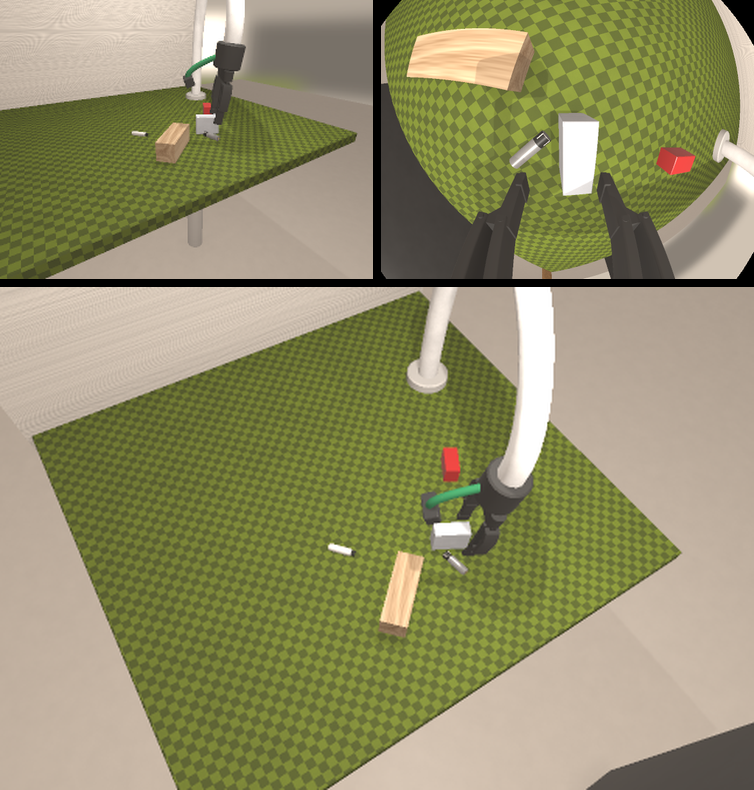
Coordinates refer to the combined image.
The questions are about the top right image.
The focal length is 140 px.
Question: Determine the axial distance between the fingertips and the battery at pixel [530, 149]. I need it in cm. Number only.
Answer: 3.1

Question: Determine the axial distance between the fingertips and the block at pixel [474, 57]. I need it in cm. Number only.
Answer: 0.9

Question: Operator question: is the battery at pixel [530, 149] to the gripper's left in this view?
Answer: Yes

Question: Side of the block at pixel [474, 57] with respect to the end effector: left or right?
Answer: left

